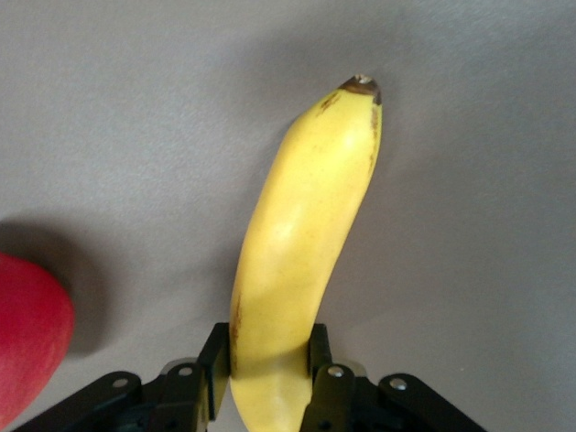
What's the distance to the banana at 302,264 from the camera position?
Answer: 12.5cm
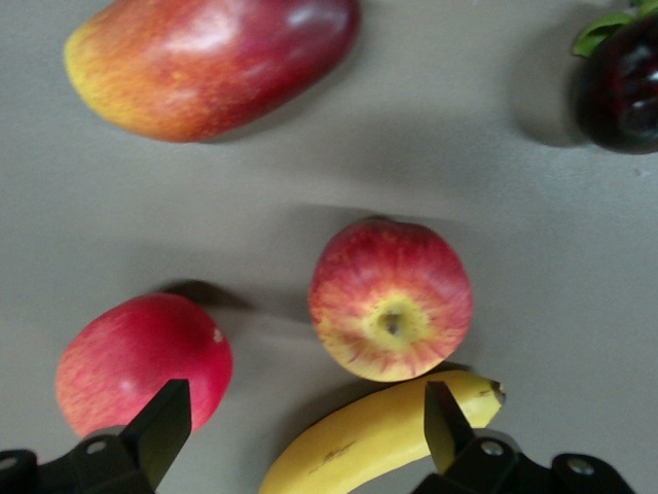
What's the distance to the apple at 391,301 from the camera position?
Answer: 16.3cm
